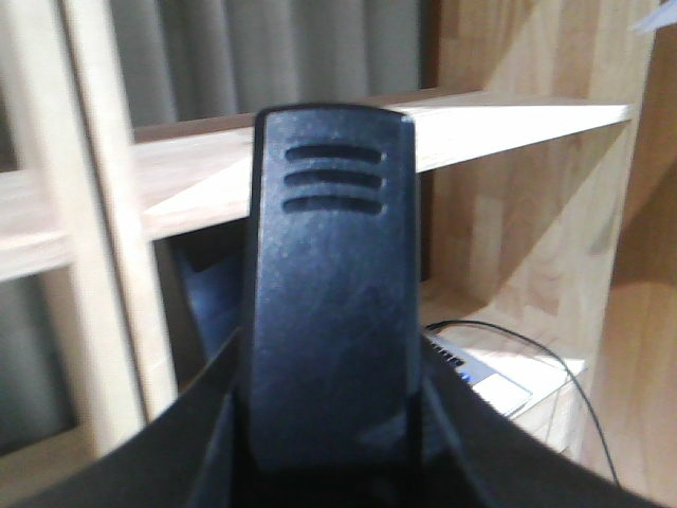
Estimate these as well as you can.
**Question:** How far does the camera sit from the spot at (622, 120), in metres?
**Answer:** It's roughly 0.58m from the lens.

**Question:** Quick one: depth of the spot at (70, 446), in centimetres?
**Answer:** The camera is 58cm from the spot at (70, 446).

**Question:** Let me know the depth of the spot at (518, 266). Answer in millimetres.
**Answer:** Estimated at 769mm.

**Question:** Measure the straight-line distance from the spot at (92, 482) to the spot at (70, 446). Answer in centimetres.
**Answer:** Around 61cm.

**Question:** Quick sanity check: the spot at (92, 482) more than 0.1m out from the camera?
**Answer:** no

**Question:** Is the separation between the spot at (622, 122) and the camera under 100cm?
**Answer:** yes

